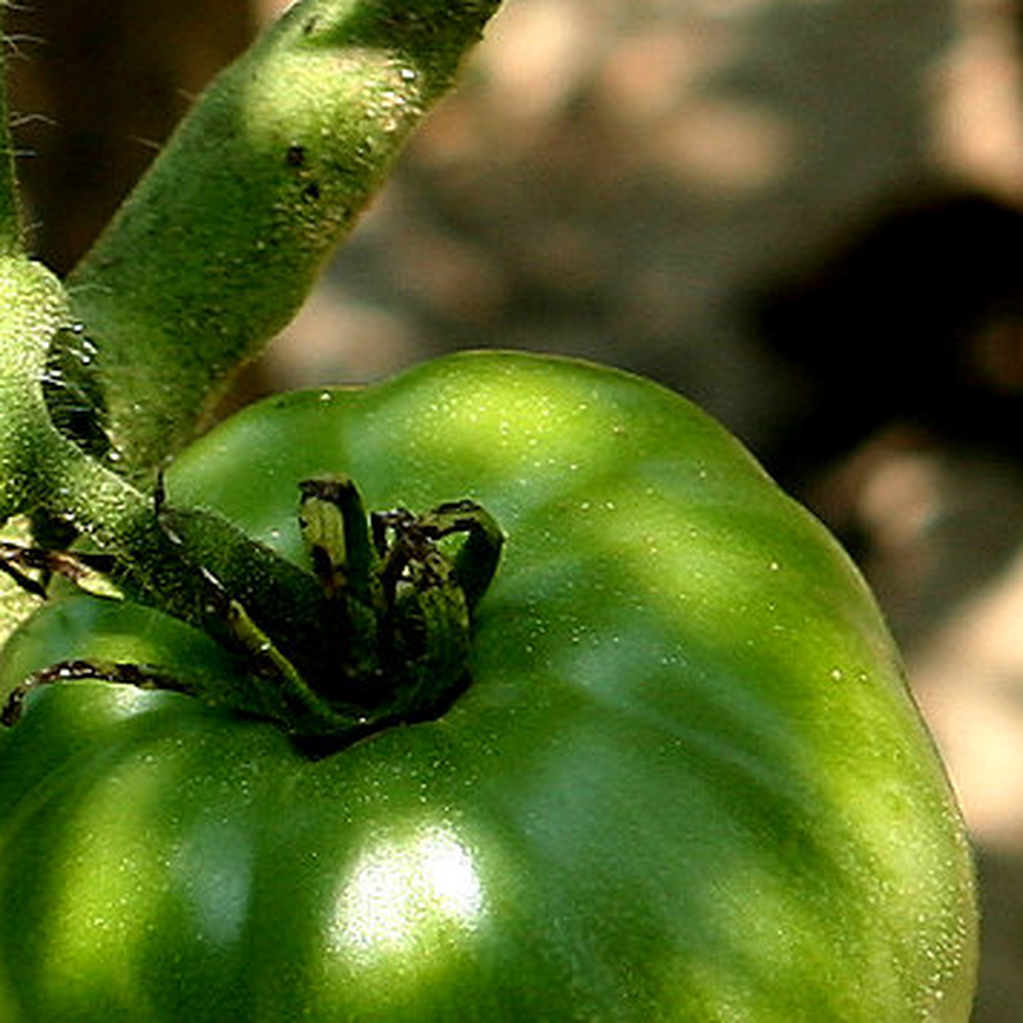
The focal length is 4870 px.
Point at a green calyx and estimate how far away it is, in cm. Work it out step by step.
Location: (323, 607)
Endpoints: (18, 696), (478, 607)
Size in pixels = √((478 - 18)² + (696 - 607)²) = 469 px
Physical size ≈ 3.3 cm
Distance = focal length × physical size / size in pixels = 4870 × 3.3 / 469 = 34.3 cm
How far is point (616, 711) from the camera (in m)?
0.328
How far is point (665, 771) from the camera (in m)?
0.324
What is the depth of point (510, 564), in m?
0.350
